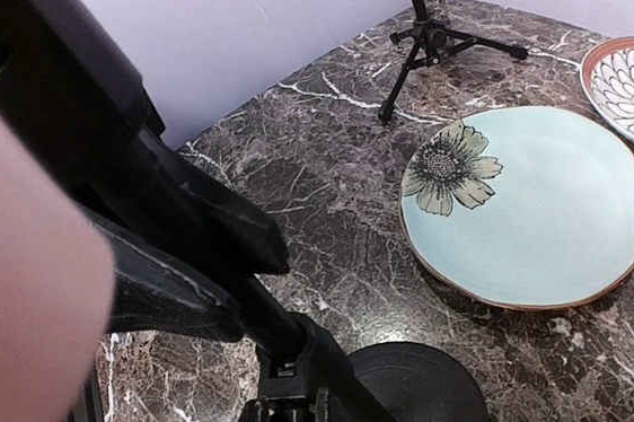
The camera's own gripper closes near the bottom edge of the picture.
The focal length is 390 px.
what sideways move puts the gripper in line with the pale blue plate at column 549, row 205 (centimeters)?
Right by 18.9 centimeters.
